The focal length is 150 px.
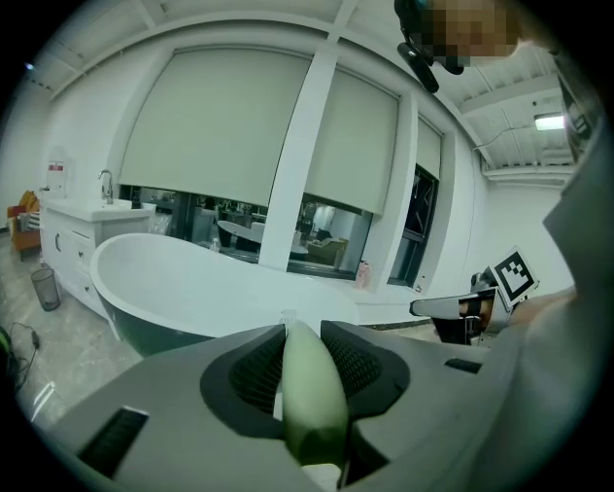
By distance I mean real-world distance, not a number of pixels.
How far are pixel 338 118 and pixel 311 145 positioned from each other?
487mm

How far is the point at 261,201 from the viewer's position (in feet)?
3.37

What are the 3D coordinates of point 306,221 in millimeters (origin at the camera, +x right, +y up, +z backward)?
(-4, 223, -1301)

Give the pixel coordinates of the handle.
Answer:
(311,397)

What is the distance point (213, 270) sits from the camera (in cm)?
81.8

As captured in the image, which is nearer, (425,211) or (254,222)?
(254,222)

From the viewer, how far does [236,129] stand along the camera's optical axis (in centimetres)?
86.7

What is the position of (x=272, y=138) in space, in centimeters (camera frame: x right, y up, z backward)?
(-25.6, 80.7, -93.9)

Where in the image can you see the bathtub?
(180, 281)

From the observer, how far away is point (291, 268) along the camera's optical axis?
130.0cm

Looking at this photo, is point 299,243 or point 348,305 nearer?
point 348,305

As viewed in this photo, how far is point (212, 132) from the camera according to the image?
83.0 centimetres

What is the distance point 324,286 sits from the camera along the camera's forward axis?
0.96m

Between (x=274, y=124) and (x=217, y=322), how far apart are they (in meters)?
1.44

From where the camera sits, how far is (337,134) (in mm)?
1033

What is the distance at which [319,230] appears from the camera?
1.35m

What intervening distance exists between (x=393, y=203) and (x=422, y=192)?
2.678 feet

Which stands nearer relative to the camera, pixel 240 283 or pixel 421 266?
pixel 240 283

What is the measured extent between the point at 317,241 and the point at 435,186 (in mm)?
1700
